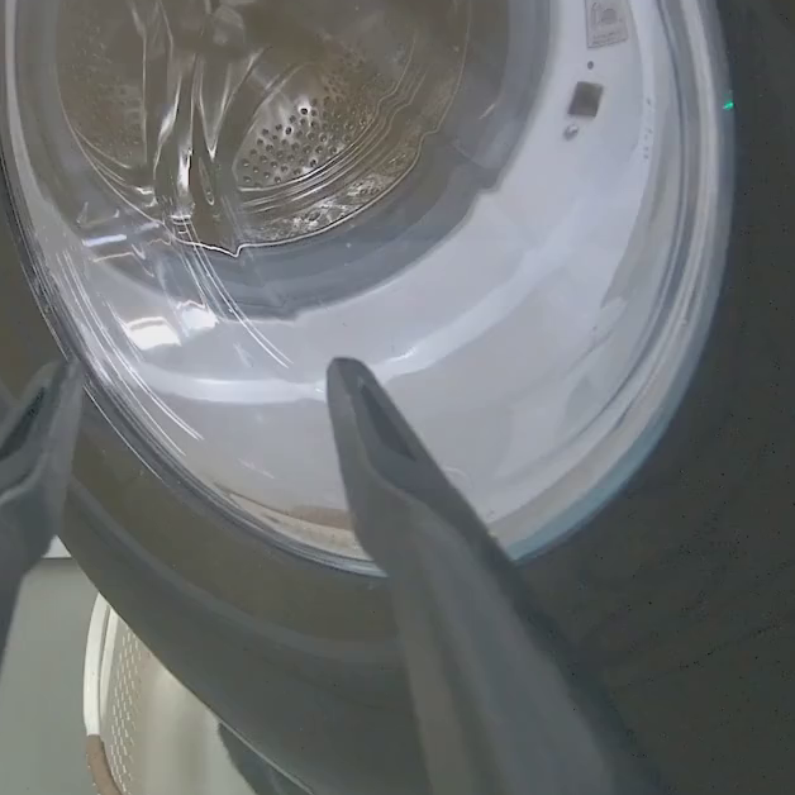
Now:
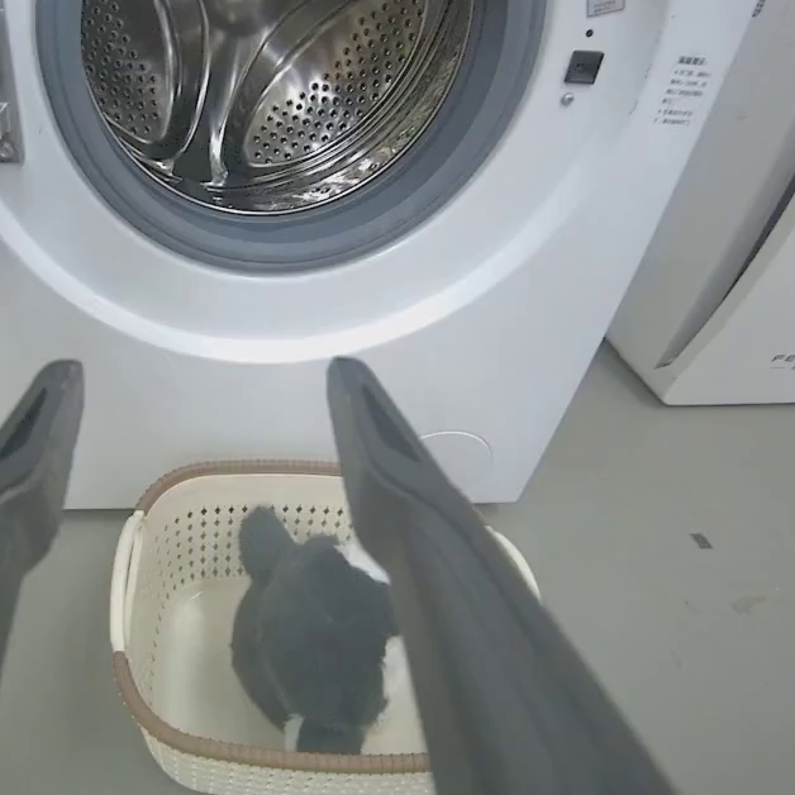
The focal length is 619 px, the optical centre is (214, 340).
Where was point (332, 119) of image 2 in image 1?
[321, 144]
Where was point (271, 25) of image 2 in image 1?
[260, 48]
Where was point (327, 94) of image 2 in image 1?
[316, 118]
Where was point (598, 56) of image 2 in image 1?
[598, 89]
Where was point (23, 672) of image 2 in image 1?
out of view
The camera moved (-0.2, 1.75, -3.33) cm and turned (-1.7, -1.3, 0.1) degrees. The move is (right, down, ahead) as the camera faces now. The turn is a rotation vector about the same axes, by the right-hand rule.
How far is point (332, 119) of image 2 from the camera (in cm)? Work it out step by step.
Match in image 1: (321, 144)
Lens distortion: small
Corrected for the turn = (321, 144) rotated by (1.7, 1.3, -0.1) degrees = (336, 123)
Shift in x = 336 - 332 = 4 px, too small to triangulate
Depth ≈ 75.3 cm
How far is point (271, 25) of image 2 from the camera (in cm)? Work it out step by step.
Match in image 1: (260, 48)
Lens distortion: small
Corrected for the turn = (260, 48) rotated by (1.7, 1.3, -0.1) degrees = (274, 25)
Shift in x = 274 - 271 = 3 px, too small to triangulate
Depth ≈ 73.5 cm
